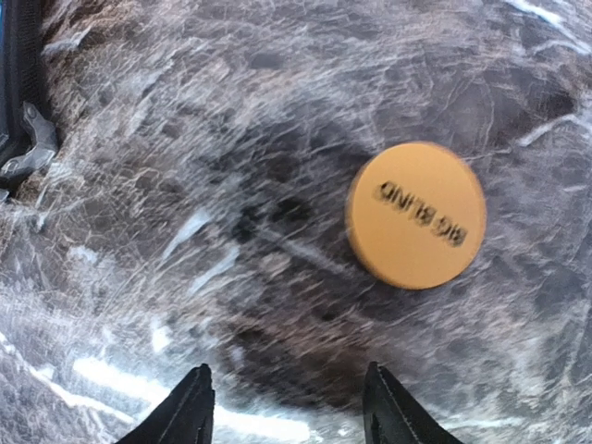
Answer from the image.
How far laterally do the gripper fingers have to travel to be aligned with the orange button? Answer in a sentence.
For the fingers to line up with the orange button, the hand should shift 4.2 cm right.

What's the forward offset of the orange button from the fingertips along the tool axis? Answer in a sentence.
Depth-wise, along the approach, the orange button lies in front of the fingers by 2.8 cm.

